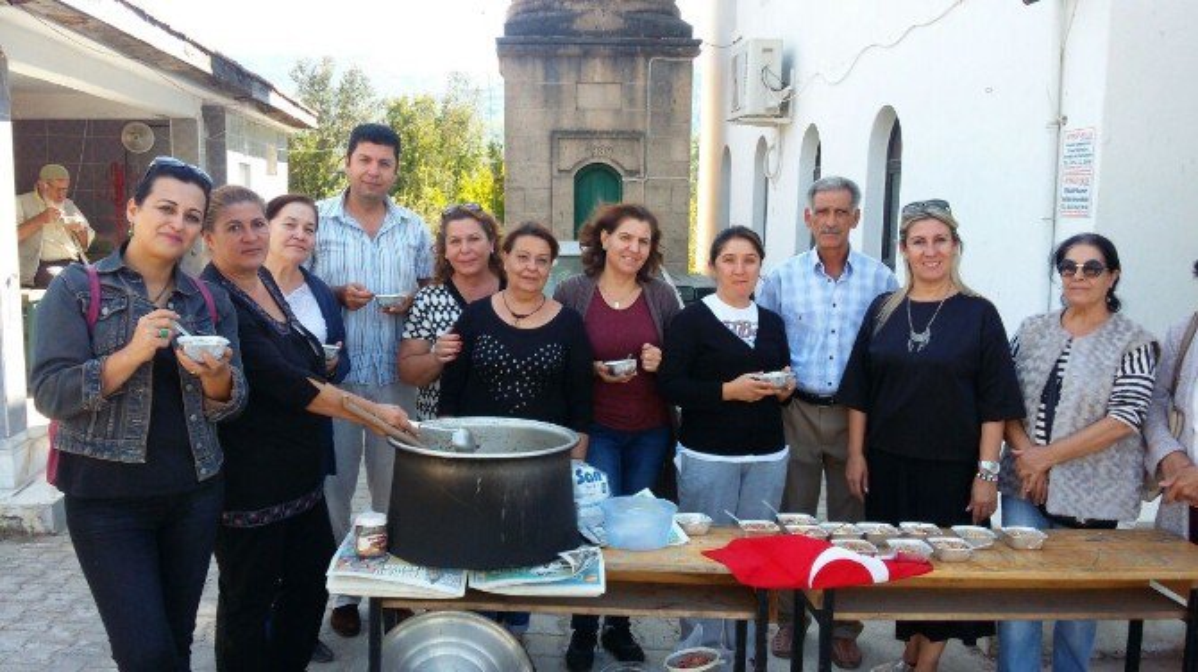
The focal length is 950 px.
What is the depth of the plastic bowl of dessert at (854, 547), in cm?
330.5
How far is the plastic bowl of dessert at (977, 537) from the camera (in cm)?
350.8
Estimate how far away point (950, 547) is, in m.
3.324
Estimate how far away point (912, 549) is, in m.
3.259
